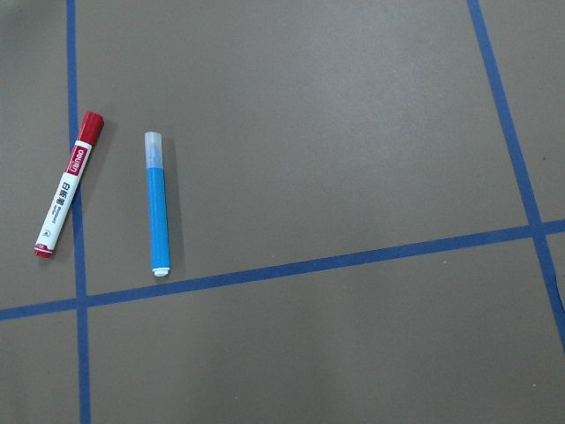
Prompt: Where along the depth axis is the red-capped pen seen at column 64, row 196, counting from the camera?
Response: 37.9 centimetres.

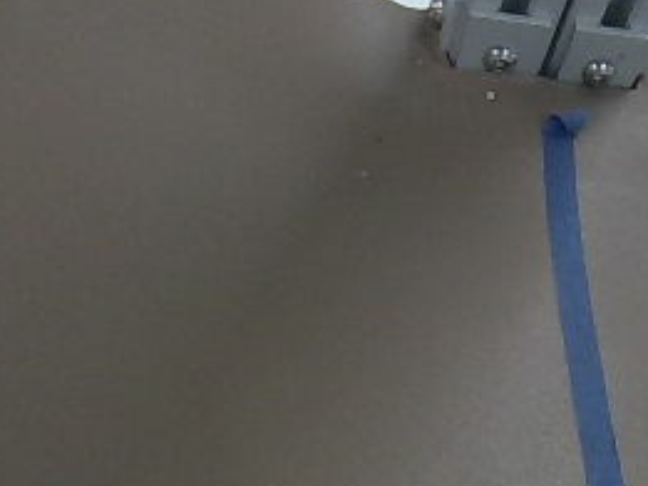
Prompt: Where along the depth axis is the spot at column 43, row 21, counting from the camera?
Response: 36.2 centimetres.

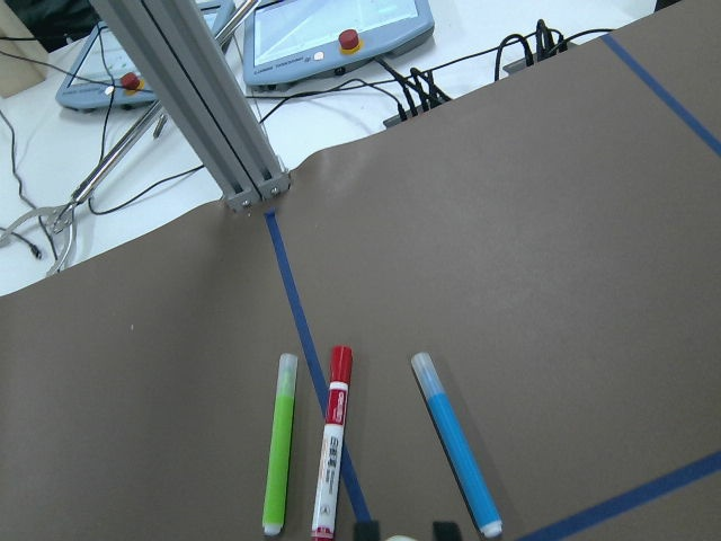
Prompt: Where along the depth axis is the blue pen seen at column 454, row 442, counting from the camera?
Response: 37.2 centimetres.

